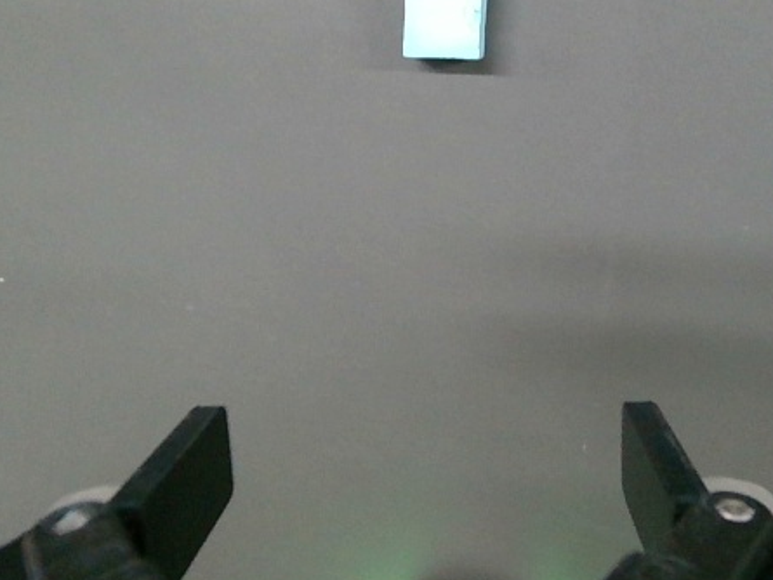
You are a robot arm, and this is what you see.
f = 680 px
(1) Checking: how far is the blue block seen at x=443, y=2 from my camera right now? Report lengths in inches. Roughly is fine. Number only.
Solution: 19
(2) by how far is the blue block seen at x=443, y=2 above or below the gripper axis in the wrist cam image
Report lengths in inches. Roughly is fine. Number only. Use signs: + is up.
Solution: +7
